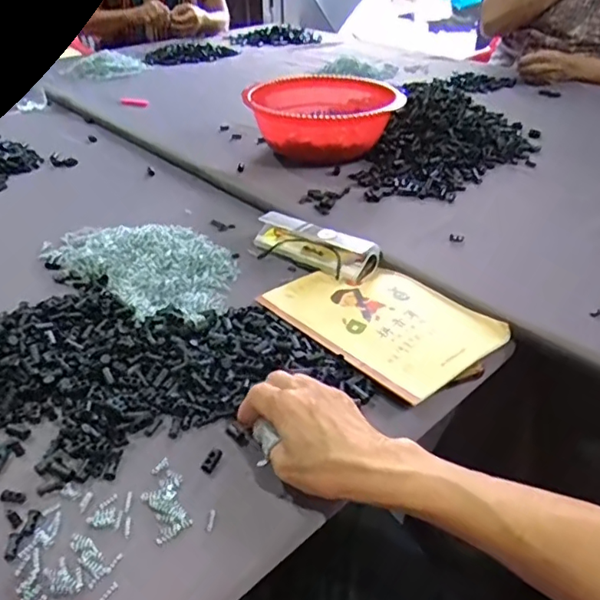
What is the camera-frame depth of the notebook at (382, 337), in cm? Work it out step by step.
Edges: (256, 298), (509, 338)
True size parallel to the image plane ≈ 25.1 cm
Size in pixels = √((509 − 256)² + (338 − 298)²) = 256 px
Focal length ≈ 560 px
Distance from the camera = focal length × true size ÷ size in pixels = 560 × 25.1 ÷ 256 = 54.9 cm
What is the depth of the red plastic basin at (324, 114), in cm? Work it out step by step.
Edges: (241, 99), (407, 99)
True size parallel to the image plane ≈ 25.9 cm
Size in pixels = 407 − 241 = 166 px
Distance from the camera = focal length × true size ÷ size in pixels = 560 × 25.9 ÷ 166 = 87.4 cm
